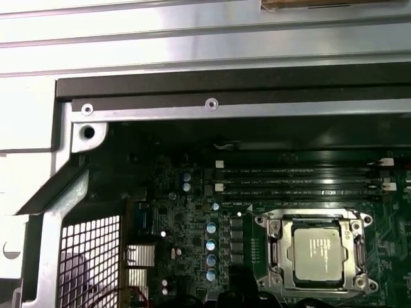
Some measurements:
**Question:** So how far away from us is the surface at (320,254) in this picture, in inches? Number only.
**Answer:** 8.9

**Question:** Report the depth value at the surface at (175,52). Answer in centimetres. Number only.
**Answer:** 28.7

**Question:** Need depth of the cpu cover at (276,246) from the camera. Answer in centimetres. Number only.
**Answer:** 22.8

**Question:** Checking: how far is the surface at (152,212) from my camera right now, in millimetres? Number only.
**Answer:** 238

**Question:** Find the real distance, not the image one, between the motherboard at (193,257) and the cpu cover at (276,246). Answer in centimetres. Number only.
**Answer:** 7.6

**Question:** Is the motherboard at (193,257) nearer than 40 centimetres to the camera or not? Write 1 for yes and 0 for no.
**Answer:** 1

